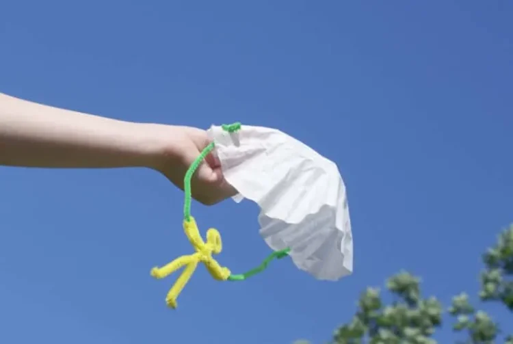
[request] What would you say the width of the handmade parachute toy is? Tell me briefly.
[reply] Roughly 0.16 meters.
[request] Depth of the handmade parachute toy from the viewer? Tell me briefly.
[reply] Approximately 1.31 meters.
